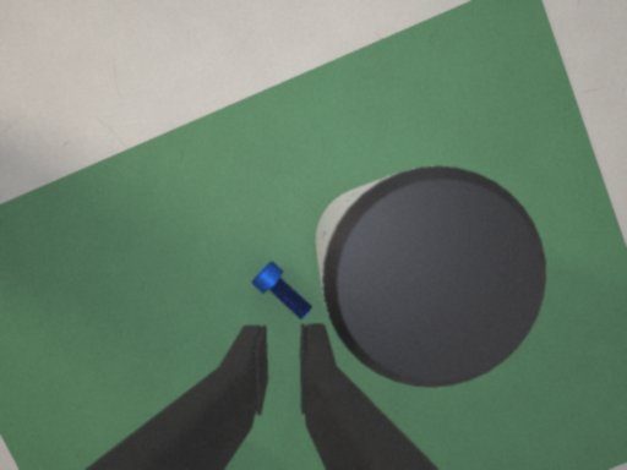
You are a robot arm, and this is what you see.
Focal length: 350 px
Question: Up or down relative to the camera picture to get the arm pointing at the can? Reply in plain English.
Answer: Up, in the camera frame.

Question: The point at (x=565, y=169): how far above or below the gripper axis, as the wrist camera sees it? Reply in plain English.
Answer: Target offset 7.1 centimetres up.

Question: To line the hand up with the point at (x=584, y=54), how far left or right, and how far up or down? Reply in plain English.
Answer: Move the gripper 17.9 centimetres right and 14.1 centimetres up.

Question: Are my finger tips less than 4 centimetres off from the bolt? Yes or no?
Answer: No

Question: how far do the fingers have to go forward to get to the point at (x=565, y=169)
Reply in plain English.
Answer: Something like 9.7 centimetres.

